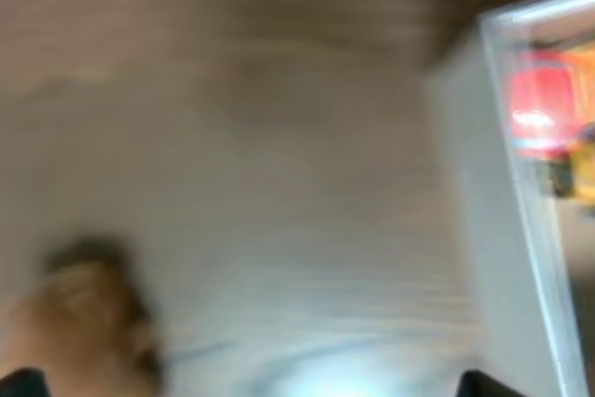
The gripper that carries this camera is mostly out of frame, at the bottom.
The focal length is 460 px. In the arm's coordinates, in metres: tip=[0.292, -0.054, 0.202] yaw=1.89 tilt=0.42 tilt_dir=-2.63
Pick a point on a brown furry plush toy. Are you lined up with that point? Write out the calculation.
Brown furry plush toy: pixel (81, 331)
Where the gripper would land: (269, 268)
Gap right in the picture ~ -0.100 m
Gap up in the picture ~ -0.028 m
Picture right, in the arm's axes = (cos(yaw), sin(yaw)) = (cos(1.89), sin(1.89)) = (-0.314, 0.949)
Picture up, in the arm's axes = (-sin(yaw), cos(yaw)) = (-0.949, -0.314)
Move = gap right * picture right + gap up * picture up = -0.100 * (-0.314, 0.949) + (-0.028) * (-0.949, -0.314) = (0.058, -0.086) m
Goal = tip + move = (0.292, -0.054) + (0.058, -0.086) = (0.350, -0.140) m
Distance to move = sqrt(0.058**2 + (-0.086)**2) = 0.104 m
Lined up (within 0.02 m)? 0.104 >= 0.02, so no
